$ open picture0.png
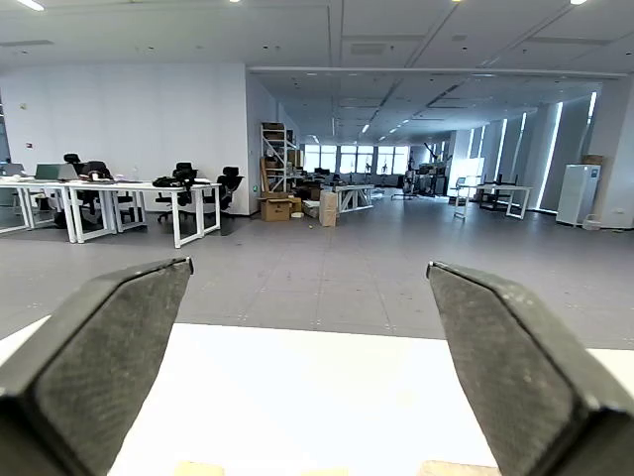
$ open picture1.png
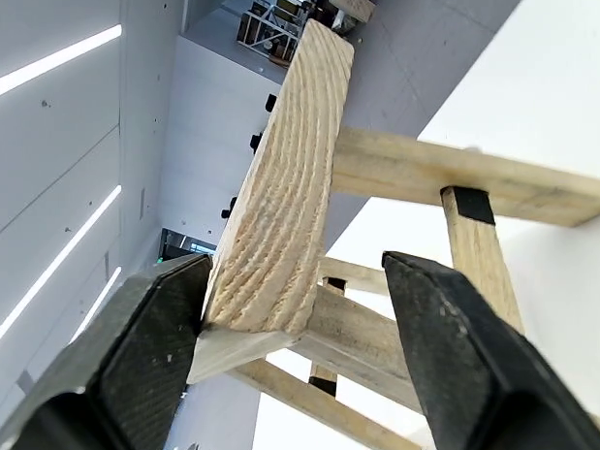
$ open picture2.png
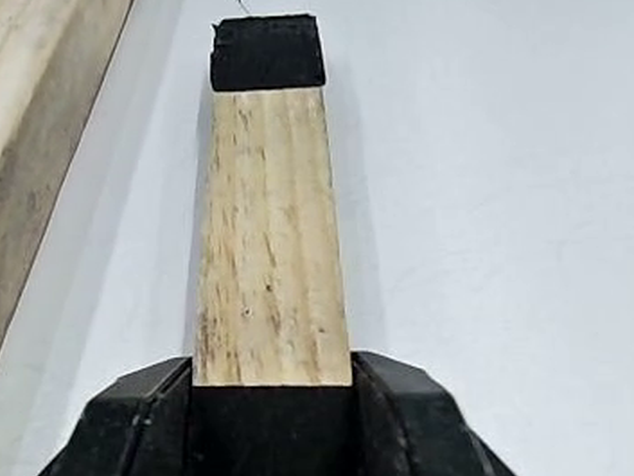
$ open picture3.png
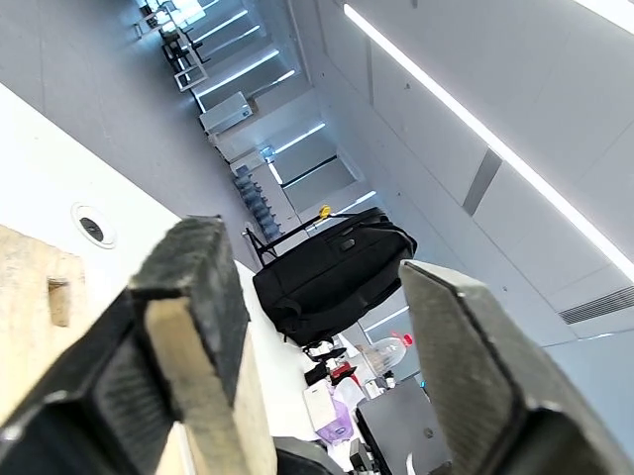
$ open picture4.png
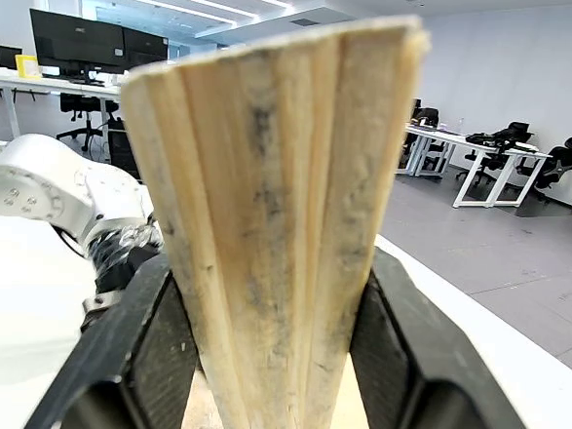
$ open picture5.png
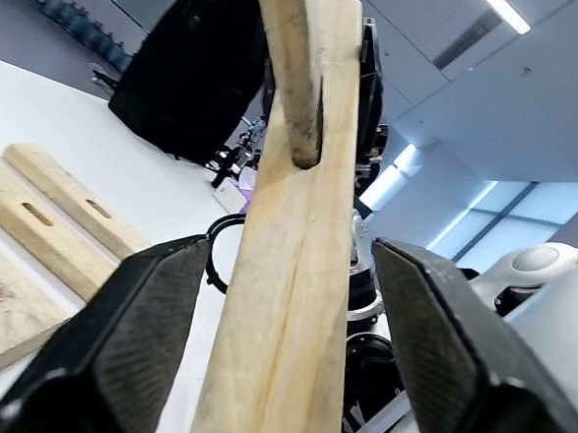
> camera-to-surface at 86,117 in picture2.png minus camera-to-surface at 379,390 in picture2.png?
Approx. 8.5 centimeters.
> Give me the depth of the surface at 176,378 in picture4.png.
Approx. 6.4 centimeters.
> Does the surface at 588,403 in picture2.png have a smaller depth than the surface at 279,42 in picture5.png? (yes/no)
No.
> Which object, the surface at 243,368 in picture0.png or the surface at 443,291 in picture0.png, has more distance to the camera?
The surface at 243,368 in picture0.png.
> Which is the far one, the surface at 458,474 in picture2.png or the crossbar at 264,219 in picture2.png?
The crossbar at 264,219 in picture2.png.
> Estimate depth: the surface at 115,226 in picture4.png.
Approx. 24.1 centimeters.
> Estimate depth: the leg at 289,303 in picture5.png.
Approx. 8.3 centimeters.
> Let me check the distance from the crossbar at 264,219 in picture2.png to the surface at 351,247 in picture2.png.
Approx. 2.4 centimeters.
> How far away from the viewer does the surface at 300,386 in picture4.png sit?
Approx. 8.5 centimeters.
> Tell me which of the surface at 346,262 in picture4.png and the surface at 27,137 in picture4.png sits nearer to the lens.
The surface at 346,262 in picture4.png.
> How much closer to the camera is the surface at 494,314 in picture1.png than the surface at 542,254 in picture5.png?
21.9 centimeters.
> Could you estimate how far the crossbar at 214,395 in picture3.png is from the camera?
Approx. 6.0 centimeters.
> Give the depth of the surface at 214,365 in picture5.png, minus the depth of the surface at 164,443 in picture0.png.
-18.5 centimeters.
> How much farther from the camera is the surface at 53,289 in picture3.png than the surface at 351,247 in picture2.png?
8.6 centimeters.
